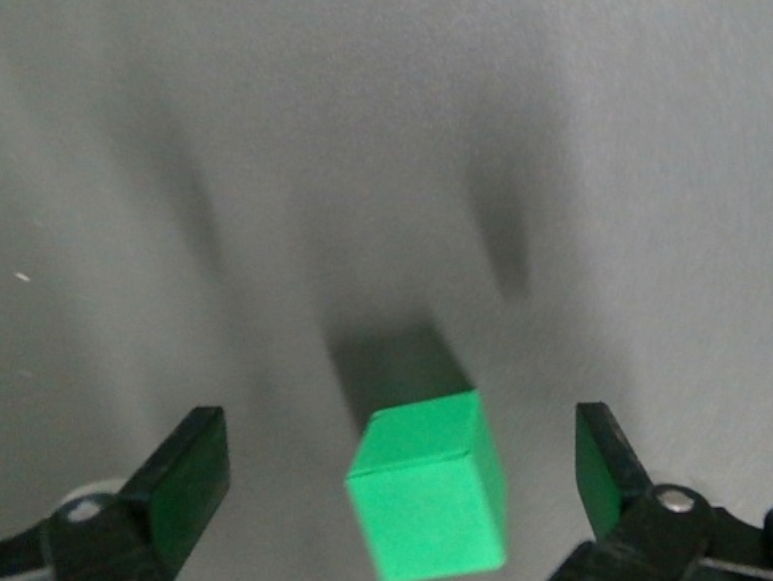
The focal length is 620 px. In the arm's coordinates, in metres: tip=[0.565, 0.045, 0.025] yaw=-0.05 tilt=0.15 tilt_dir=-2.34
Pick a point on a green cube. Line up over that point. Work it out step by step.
Green cube: pixel (427, 492)
Spot straight below the gripper: (405, 442)
Offset right in the image: about 0.007 m
Offset up in the image: about -0.009 m
Image right, in the arm's axes = (cos(yaw), sin(yaw)) = (cos(-0.05), sin(-0.05)) = (0.999, -0.050)
Image up, in the arm's axes = (-sin(yaw), cos(yaw)) = (0.050, 0.999)
Move = offset right * image right + offset up * image up = 0.007 * (0.999, -0.050) + (-0.009) * (0.050, 0.999) = (0.007, -0.009) m
Target = tip + move = (0.565, 0.045) + (0.007, -0.009) = (0.572, 0.036) m
Distance to move = sqrt(0.007^2 + (-0.009)^2) = 0.011 m
Already lined up (within 0.02 m)? 0.011 < 0.02, so yes
